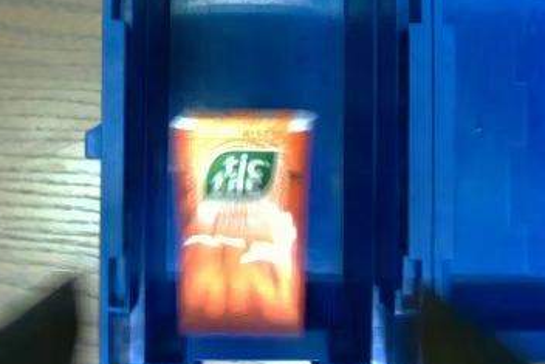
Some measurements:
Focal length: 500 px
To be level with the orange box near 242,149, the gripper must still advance 8.7 cm.
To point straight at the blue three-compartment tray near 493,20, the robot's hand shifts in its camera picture up.
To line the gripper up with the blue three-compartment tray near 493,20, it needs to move 10.6 cm to the right.
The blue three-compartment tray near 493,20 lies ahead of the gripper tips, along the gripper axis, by 16.0 cm.
